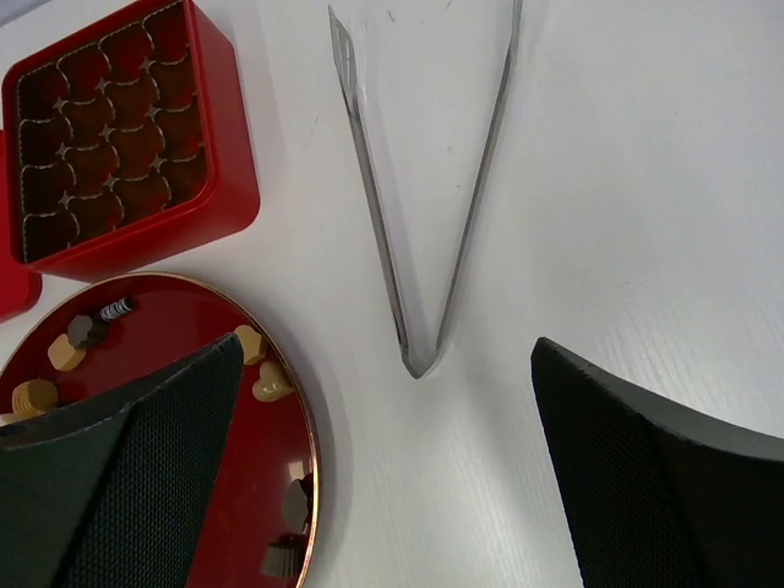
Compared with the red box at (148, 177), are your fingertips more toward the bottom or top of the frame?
Bottom.

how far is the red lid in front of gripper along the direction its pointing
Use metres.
Roughly 0.19 m.

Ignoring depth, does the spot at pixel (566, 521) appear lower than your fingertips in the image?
Yes.

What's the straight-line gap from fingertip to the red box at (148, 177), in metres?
Roughly 0.29 m.

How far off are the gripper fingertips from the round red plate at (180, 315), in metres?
Roughly 0.27 m.

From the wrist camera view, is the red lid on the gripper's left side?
Yes.

